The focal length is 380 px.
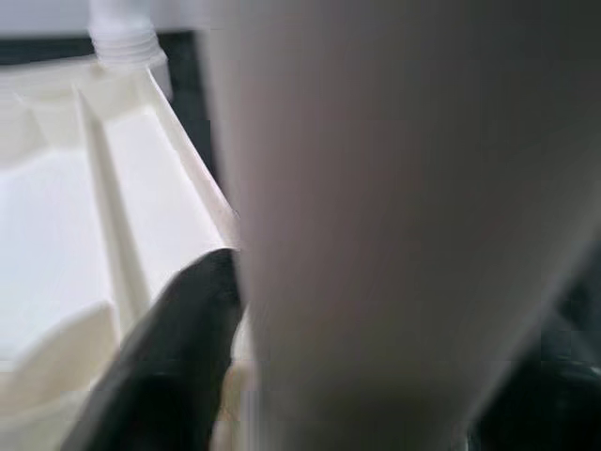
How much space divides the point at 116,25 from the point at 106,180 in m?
0.12

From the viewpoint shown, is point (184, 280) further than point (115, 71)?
No

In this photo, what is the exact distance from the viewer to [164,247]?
0.17m

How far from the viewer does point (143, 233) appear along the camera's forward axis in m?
0.18

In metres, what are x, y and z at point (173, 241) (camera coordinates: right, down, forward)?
(-0.058, 0.009, 0.174)

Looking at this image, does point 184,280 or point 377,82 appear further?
point 184,280

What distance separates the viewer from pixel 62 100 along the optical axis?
263mm

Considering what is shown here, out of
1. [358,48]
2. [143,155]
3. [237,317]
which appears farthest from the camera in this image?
[143,155]

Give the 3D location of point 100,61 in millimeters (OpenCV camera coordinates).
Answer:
(-146, -116, 275)

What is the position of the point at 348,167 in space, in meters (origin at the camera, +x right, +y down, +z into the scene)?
(0.006, -0.007, 0.050)

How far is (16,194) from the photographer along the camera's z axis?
224mm

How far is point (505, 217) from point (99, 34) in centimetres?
31.0

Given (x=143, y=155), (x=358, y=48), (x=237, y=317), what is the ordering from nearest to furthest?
(x=358, y=48), (x=237, y=317), (x=143, y=155)

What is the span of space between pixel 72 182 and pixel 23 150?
0.151ft

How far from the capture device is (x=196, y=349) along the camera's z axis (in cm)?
6.3

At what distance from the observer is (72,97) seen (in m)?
0.27

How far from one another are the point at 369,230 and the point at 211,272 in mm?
37

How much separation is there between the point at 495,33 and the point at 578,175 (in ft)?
0.07

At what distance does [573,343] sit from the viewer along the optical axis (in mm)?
61

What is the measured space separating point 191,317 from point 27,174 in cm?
23.7

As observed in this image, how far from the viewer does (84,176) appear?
0.24 m

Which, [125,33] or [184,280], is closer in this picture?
[184,280]

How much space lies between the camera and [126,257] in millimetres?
170
